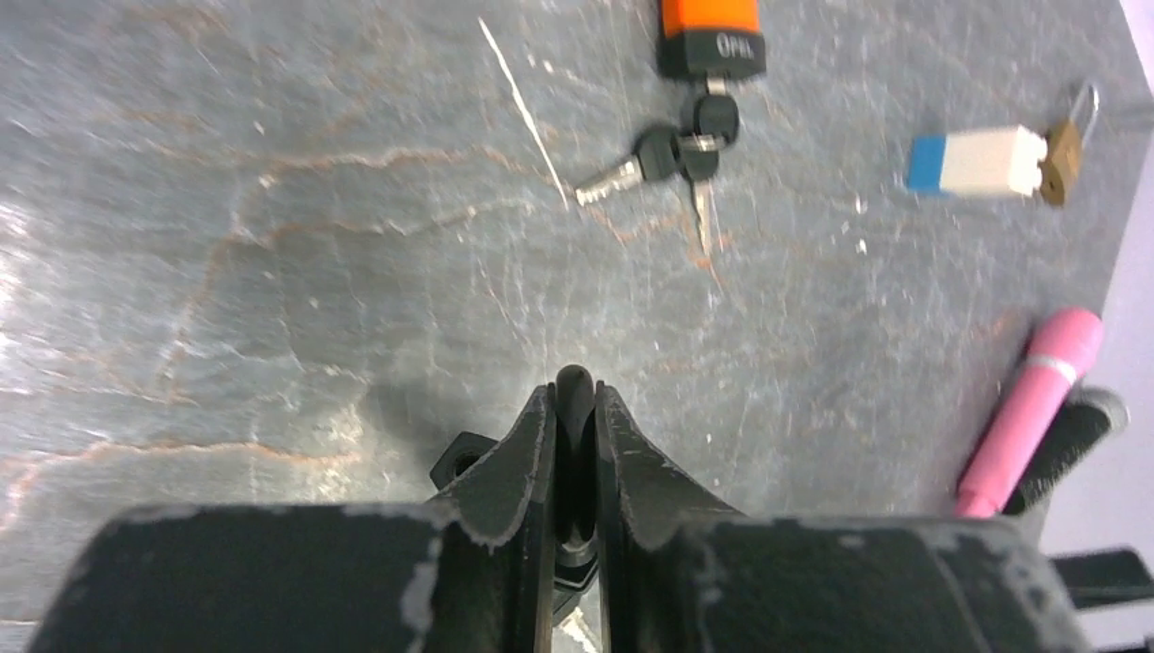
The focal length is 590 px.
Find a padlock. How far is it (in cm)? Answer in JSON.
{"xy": [1067, 136], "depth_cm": 47.9}
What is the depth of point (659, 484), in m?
0.087
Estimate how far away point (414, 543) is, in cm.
3.7
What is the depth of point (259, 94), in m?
0.161
